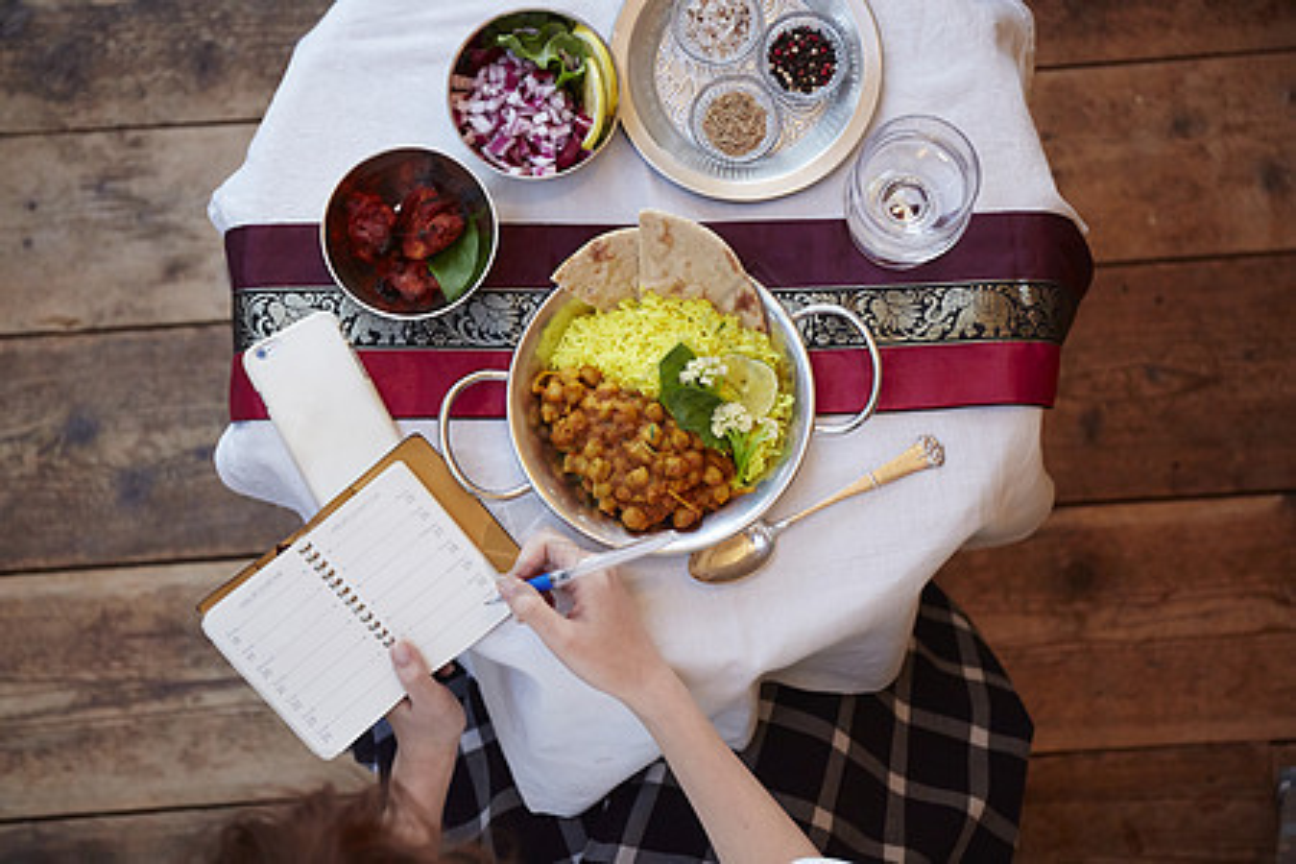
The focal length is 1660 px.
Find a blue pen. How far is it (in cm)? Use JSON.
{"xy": [600, 563], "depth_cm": 107.5}
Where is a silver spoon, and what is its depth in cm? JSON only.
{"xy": [764, 534], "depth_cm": 110.0}
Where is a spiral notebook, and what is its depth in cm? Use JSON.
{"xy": [364, 597], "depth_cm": 111.8}
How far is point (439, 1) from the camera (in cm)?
112.7
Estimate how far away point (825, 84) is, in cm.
113.1
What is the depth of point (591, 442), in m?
1.094
